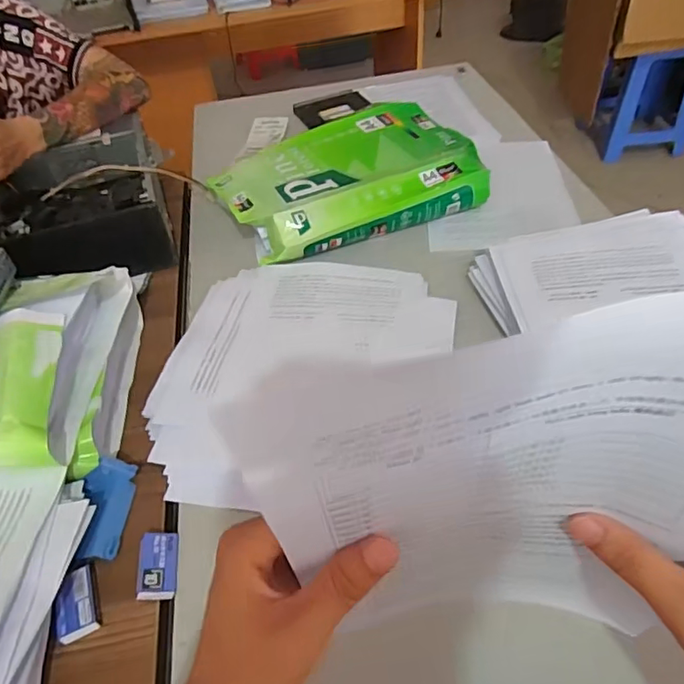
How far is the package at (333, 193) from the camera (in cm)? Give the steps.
Opposite edges: (230, 213), (472, 140)
Actual size ≈ 38.2 cm
Size in pixels = √((472 − 230)² + (213 − 140)²) = 253 px
Focal length ≈ 540 px
Depth = focal length × actual size / size in pixels = 540 × 38.2 / 253 = 81.5 cm
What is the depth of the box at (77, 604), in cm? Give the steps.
Opposite edges: (71, 571), (81, 639)
Actual size ≈ 5.5 cm
Size in pixels = √((81 − 71)² + (639 − 571)²) = 69 px
Depth = focal length × actual size / size in pixels = 540 × 5.5 / 69 = 43.0 cm
